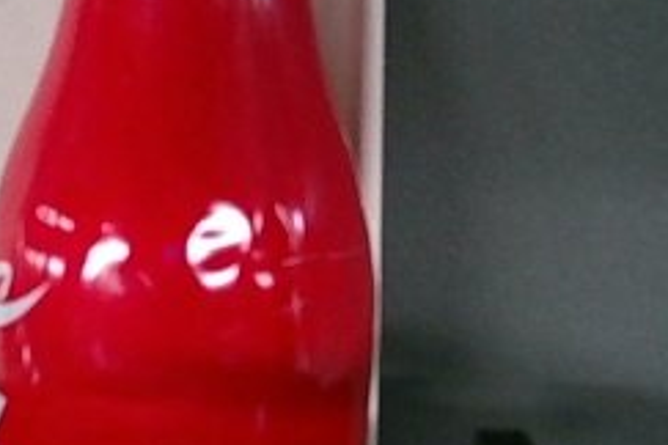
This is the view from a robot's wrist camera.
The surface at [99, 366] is 4.9 centimetres above the table.
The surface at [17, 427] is 4.6 centimetres above the table.
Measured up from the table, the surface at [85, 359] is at 4.9 centimetres.
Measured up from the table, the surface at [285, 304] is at 4.2 centimetres.
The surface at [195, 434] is 4.8 centimetres above the table.
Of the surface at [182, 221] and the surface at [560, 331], the surface at [182, 221] is higher.
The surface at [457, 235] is 0.0 centimetres above the table.
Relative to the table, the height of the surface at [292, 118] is 3.4 centimetres.
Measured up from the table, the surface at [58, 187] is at 4.2 centimetres.
